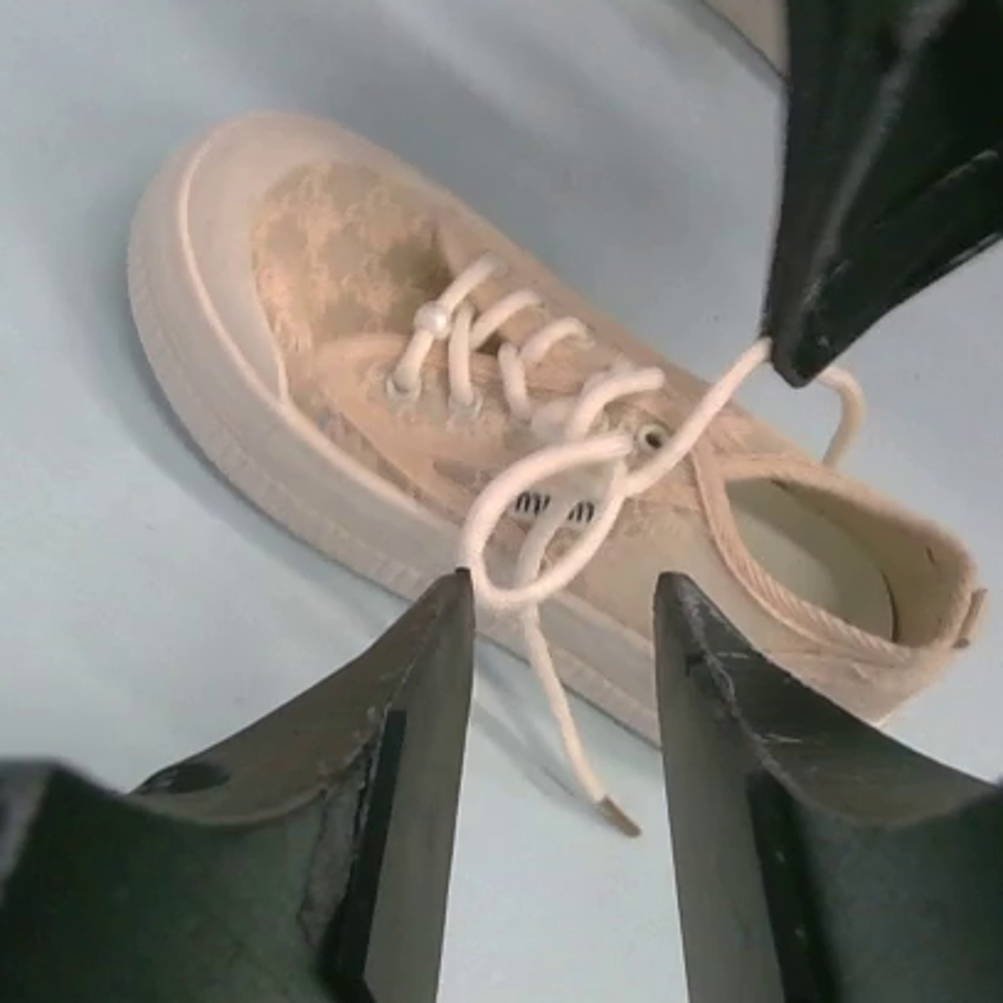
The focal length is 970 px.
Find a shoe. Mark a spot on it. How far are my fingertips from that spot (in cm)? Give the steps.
Where the fingertips would meet: at (560, 602), depth ~ 14.9 cm
Shoe: at (370, 358), depth ~ 23.5 cm
Forward = object depth - fingertip depth = 23.5 - 14.9 = 8.6 cm
Right of the fingertips ~ -4.7 cm
Down from the fingertips ~ -4.9 cm
Total distance = sqrt(forward**2 + right**2 + down**2) = sqrt(8.6**2 + (-4.7)**2 + (-4.9)**2) = 11.0 cm
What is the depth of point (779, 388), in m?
0.35
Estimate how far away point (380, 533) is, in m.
0.24
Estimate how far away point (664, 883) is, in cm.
27.0
